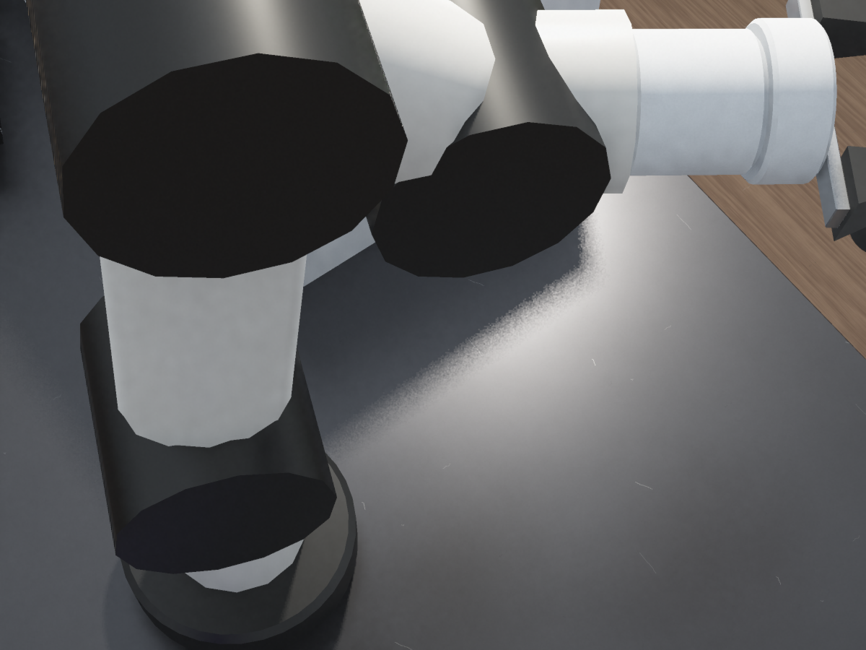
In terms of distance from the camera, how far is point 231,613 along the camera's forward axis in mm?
694

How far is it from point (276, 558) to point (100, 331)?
168 millimetres

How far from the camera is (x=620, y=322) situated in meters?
0.829

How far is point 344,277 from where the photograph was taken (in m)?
0.843

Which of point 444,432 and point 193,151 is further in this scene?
point 444,432

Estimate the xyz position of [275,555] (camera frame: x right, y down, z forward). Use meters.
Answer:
(-0.083, 0.121, 0.680)

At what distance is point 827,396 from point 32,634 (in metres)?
0.493

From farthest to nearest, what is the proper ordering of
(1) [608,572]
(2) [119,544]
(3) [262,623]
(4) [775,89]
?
(1) [608,572] > (3) [262,623] > (2) [119,544] > (4) [775,89]

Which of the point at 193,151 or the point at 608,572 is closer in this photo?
the point at 193,151

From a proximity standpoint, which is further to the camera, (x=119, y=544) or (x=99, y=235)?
(x=119, y=544)

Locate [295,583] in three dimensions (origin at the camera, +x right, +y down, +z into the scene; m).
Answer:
(-0.075, 0.140, 0.702)

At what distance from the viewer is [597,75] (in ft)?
1.676

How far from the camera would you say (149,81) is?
0.330 metres

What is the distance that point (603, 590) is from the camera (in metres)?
0.739

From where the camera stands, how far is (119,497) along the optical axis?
557mm

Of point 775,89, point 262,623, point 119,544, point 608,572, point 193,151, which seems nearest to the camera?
point 193,151

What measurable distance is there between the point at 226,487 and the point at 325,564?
0.581ft

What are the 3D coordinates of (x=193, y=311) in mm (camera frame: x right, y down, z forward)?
(-85, -5, 458)

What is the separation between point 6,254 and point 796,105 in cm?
54.0

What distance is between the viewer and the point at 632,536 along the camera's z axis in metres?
0.756

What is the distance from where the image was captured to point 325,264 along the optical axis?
837mm

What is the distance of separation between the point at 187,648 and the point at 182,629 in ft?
0.092

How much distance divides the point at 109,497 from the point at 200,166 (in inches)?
9.80
